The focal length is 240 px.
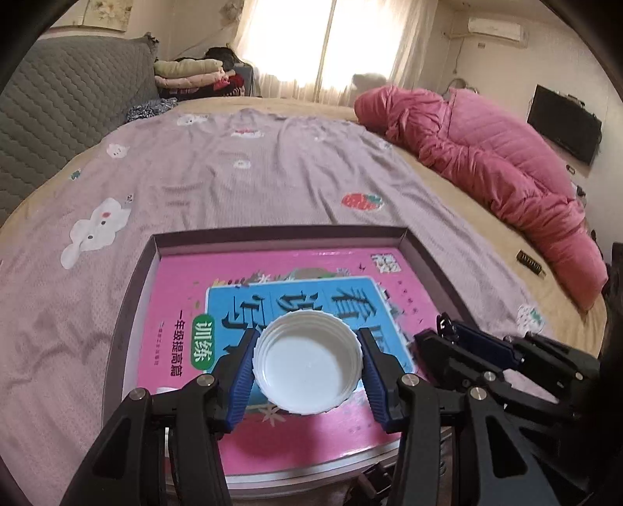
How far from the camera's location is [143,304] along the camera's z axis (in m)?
0.176

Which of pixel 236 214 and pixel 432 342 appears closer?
pixel 432 342

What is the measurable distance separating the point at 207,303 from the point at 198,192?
223mm

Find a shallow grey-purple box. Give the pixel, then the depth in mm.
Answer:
(164,243), 219 mm

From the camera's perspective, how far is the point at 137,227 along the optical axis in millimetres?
253

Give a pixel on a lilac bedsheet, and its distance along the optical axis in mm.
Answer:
(234, 179), 366 mm

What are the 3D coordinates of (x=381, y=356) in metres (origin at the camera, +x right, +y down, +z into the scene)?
(0.031, 0.035, 0.093)

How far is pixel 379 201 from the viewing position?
390mm

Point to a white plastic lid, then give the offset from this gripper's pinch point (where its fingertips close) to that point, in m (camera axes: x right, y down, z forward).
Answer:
[308,362], offset (0.000, 0.008, -0.023)

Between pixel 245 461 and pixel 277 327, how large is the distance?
10.0cm

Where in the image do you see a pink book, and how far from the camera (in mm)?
(273, 440), 129 mm

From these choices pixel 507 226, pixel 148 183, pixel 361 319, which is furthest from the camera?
pixel 507 226

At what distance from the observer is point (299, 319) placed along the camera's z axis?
114 mm

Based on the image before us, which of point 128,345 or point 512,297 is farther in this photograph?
point 512,297

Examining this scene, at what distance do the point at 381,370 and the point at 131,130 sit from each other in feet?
2.915

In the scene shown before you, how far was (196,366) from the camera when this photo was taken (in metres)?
0.157

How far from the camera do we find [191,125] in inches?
21.84

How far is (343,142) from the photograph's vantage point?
57.9 cm

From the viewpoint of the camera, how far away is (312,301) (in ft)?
0.711

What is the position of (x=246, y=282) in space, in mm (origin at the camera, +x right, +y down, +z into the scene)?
(-60, 10, 222)

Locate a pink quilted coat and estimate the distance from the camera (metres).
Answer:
(487, 156), 0.519 metres

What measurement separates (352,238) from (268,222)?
0.361ft
